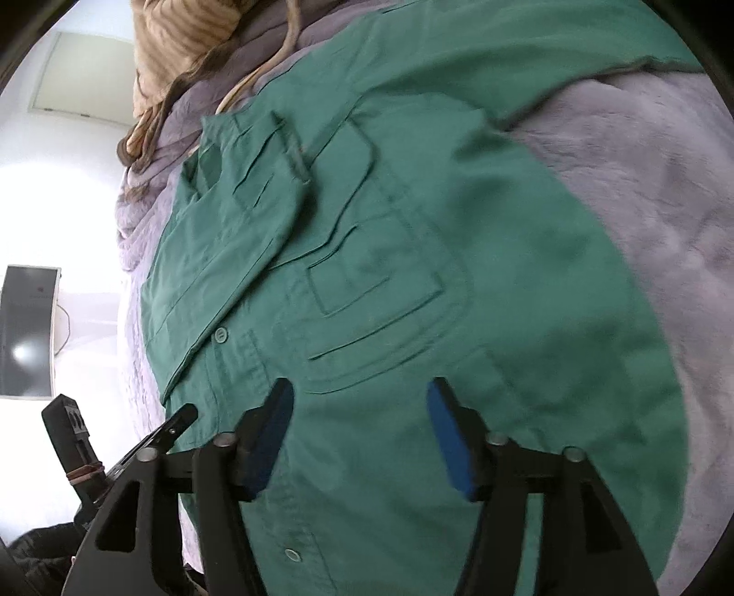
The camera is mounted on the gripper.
<question>How much further from the lens than the point at column 273, row 379 is the point at column 269, row 103?
(A) 0.03 m
(B) 0.02 m</question>
<answer>(A) 0.03 m</answer>
<question>Which one is farther, camera-wise: the point at column 531, row 336 or the point at column 369, row 533?
(A) the point at column 531, row 336
(B) the point at column 369, row 533</question>
<answer>(B) the point at column 369, row 533</answer>
<question>Check whether the distance from the camera to the point at column 514, row 186 is below 0.07 m.
(A) Yes
(B) No</question>
<answer>(B) No</answer>
<question>depth of the point at column 274, row 495
(A) 0.18 m
(B) 0.05 m
(C) 0.09 m
(D) 0.33 m</question>
<answer>(A) 0.18 m</answer>
<question>How far is the point at column 259, row 535 from me, looking through this camera?
(A) 0.31 m
(B) 0.07 m
(C) 0.11 m
(D) 0.19 m</question>
<answer>(D) 0.19 m</answer>
<question>how far apart the point at column 514, row 186 and the point at column 531, row 336
(A) 0.06 m
(B) 0.03 m</question>
<answer>(A) 0.06 m</answer>
